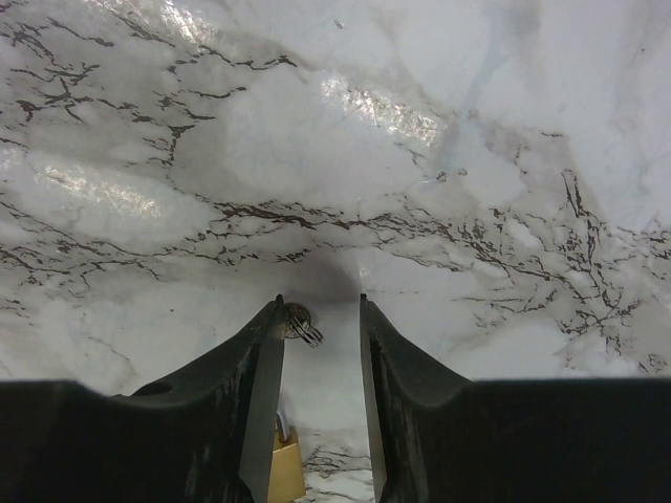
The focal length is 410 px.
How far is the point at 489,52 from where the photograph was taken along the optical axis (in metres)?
0.13

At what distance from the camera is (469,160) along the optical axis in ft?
0.47

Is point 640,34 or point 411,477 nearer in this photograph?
point 411,477

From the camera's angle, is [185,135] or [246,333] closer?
[246,333]

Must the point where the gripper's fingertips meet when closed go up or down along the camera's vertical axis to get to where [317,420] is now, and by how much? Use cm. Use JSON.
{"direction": "down", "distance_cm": 5.3}

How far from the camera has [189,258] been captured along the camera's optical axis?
143 millimetres

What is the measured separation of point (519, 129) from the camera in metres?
0.14

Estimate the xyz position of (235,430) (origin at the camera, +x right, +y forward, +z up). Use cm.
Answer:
(-1.9, 7.6, -3.3)

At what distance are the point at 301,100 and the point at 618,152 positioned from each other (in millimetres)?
119

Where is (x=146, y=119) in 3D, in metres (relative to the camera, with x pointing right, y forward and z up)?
(-0.059, 0.125, 0.041)

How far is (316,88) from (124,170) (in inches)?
2.59

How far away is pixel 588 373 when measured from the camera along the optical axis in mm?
193

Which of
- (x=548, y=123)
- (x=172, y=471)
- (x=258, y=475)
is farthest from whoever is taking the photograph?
(x=548, y=123)

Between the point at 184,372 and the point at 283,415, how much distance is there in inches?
4.03

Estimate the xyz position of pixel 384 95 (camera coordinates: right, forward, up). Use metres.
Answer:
(0.015, 0.132, 0.051)

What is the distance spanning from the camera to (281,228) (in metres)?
0.14

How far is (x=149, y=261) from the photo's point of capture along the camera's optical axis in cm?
14.2

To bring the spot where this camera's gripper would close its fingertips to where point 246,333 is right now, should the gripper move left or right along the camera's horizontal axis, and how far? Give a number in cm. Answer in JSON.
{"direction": "left", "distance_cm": 1.8}

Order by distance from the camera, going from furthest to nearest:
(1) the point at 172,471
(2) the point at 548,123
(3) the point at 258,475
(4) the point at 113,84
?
1. (2) the point at 548,123
2. (4) the point at 113,84
3. (3) the point at 258,475
4. (1) the point at 172,471

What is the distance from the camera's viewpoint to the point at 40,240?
13.4 cm

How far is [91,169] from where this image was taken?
0.13 m

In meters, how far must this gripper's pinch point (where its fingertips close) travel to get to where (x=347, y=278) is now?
0.01

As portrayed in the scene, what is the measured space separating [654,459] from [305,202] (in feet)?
0.40

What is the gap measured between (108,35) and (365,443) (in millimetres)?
184

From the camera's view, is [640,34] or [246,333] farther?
[640,34]

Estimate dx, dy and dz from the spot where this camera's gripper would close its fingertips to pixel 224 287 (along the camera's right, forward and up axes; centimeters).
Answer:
(-3.5, 0.0, 0.7)

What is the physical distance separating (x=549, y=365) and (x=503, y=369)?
23mm
